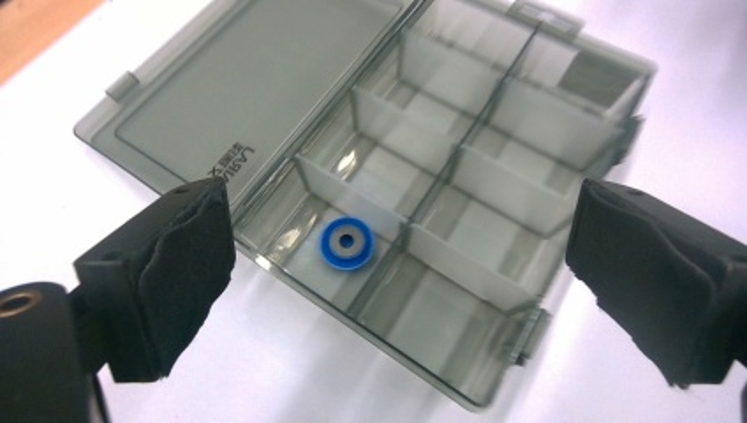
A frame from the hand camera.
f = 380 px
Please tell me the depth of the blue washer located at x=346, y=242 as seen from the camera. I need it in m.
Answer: Depth: 0.206 metres.
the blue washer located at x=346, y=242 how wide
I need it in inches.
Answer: Roughly 1.1 inches.
